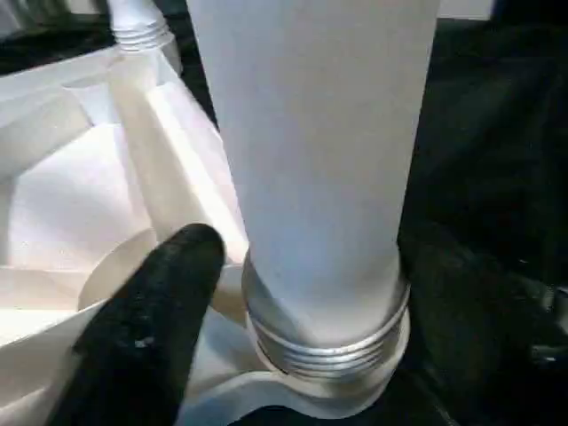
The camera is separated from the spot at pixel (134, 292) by 7.0cm.
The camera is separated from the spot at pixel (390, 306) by 9.5cm.
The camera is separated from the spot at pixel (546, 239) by 17.4cm.
